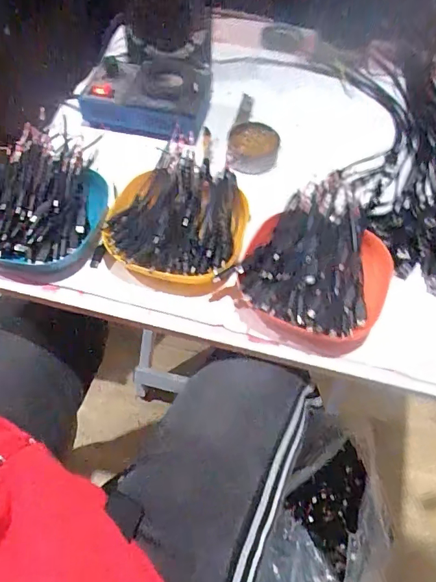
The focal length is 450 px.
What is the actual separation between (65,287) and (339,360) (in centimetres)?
27.0

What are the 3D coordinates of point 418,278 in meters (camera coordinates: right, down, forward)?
(0.203, -0.013, 0.458)

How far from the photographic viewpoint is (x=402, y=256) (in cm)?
45.9

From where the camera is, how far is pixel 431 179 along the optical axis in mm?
531

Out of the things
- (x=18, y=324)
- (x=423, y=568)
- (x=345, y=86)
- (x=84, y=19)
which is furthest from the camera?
(x=423, y=568)

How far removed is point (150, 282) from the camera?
43.8 centimetres

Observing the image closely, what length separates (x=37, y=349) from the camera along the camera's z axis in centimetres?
52.7

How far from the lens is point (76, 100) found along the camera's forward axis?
1.837 feet

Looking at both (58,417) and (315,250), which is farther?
(58,417)

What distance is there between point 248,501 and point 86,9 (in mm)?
566

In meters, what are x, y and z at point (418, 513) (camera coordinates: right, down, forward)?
(0.359, 0.397, 0.807)

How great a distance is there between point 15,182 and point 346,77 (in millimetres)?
470

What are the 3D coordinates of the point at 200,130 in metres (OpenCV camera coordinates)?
(-0.022, -0.199, 0.563)

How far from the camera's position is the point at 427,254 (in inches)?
18.30

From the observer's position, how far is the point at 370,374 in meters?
0.405

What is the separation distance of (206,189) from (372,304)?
20.8 centimetres

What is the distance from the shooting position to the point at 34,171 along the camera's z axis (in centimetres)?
47.9

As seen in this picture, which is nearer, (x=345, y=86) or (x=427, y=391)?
(x=427, y=391)

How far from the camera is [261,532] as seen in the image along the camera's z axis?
396 mm

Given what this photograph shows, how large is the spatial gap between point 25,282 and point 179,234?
0.521ft

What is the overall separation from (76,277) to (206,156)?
19.1cm

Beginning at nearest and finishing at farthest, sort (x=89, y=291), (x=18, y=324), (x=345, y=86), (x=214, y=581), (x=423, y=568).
(x=214, y=581) → (x=89, y=291) → (x=18, y=324) → (x=345, y=86) → (x=423, y=568)

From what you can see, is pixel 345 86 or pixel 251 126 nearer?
pixel 251 126
